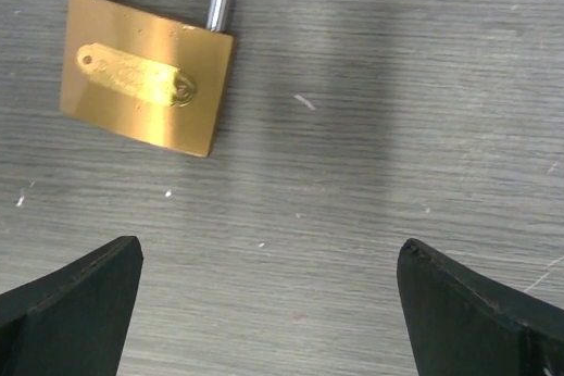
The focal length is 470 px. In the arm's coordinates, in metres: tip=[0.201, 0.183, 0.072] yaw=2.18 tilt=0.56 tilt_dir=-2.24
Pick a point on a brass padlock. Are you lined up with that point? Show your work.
Brass padlock: pixel (147, 61)
Where the gripper would land: (292, 185)
Offset right in the image: about -0.053 m
Offset up in the image: about 0.054 m
Image right, in the arm's axes = (cos(yaw), sin(yaw)) = (cos(2.18), sin(2.18)) = (-0.572, 0.820)
Image up, in the arm's axes = (-sin(yaw), cos(yaw)) = (-0.820, -0.572)
Move = offset right * image right + offset up * image up = -0.053 * (-0.572, 0.820) + 0.054 * (-0.820, -0.572) = (-0.014, -0.074) m
Target = tip + move = (0.201, 0.183) + (-0.014, -0.074) = (0.187, 0.109) m
Length of the move = sqrt((-0.014)^2 + (-0.074)^2) = 0.075 m
Lined up (within 0.02 m)? 0.075 >= 0.02, so no
